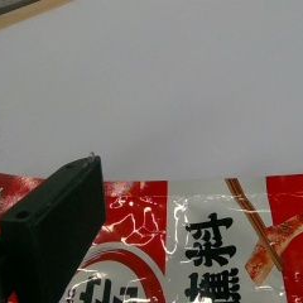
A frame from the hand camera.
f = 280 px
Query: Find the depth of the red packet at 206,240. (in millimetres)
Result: 143 millimetres
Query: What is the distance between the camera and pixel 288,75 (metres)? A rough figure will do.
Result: 0.22 metres
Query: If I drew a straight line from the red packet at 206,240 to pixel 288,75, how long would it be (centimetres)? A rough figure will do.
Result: 16 centimetres
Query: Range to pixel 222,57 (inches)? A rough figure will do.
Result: 10 inches
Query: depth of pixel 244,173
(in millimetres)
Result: 171 millimetres
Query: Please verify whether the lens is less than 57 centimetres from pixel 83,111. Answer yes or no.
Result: yes
